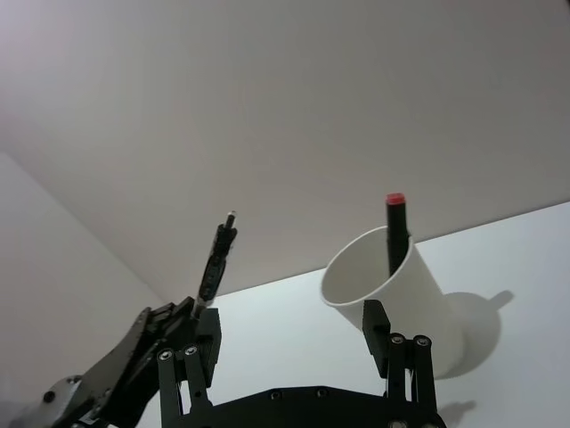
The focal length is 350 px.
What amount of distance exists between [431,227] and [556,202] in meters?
0.125

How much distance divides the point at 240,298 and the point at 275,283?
9.4 centimetres

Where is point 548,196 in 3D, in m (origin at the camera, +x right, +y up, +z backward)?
(0.261, 0.017, -0.342)

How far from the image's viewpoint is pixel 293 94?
387 millimetres

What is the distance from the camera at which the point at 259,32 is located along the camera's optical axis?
35.7 centimetres

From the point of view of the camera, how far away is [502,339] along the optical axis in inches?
10.82

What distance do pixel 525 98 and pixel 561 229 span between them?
0.403ft

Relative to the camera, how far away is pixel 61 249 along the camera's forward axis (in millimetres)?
756

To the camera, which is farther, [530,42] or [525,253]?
[525,253]

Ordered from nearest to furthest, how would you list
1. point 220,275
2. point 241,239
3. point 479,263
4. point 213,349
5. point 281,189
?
point 213,349 → point 220,275 → point 479,263 → point 281,189 → point 241,239

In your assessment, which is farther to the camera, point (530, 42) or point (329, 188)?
point (329, 188)

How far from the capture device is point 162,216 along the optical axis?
2.178ft

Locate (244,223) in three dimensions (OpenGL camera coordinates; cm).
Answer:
(-6.2, -1.5, -57.1)

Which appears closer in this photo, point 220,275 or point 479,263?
point 220,275

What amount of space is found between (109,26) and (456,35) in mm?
392

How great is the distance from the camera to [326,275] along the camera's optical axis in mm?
307

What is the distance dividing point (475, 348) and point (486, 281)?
2.84 inches

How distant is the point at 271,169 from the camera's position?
47.4 centimetres

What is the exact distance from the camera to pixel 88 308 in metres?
0.767

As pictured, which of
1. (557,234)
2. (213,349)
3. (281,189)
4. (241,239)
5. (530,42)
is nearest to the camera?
(213,349)

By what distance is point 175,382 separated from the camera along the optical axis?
13.4 cm

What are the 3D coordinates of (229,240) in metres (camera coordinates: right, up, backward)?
(-0.029, -0.014, -0.193)

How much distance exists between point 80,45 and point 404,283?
0.504 m
